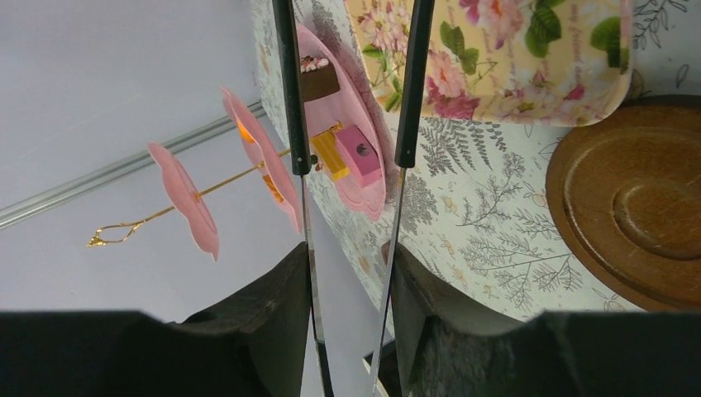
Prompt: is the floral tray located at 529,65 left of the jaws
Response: no

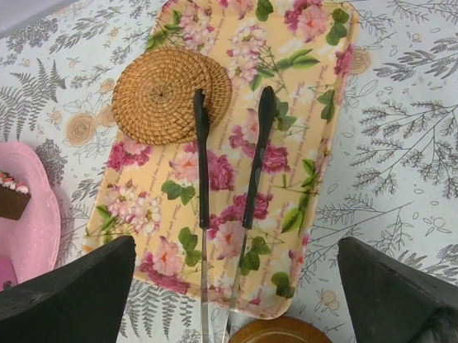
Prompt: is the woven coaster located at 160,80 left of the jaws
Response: yes

